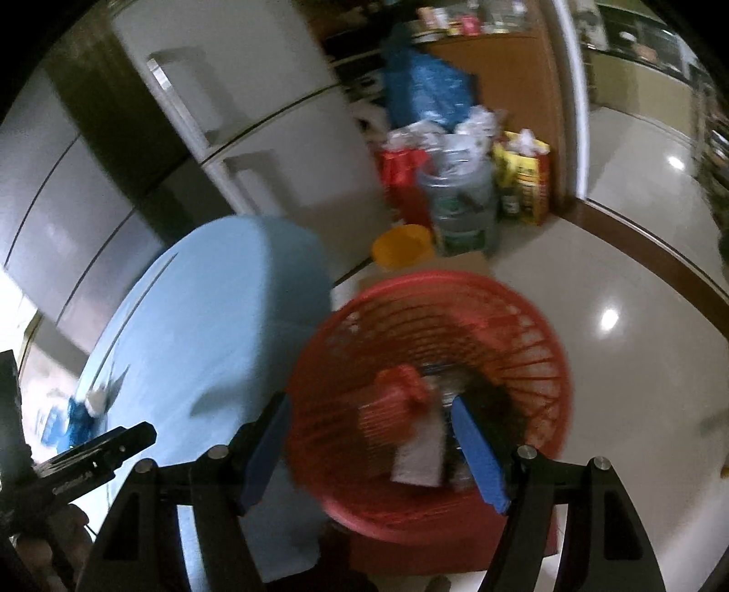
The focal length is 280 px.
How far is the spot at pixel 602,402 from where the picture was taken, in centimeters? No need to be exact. ~53 cm.
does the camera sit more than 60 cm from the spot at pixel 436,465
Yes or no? No.
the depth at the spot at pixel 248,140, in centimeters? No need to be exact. ~65 cm.
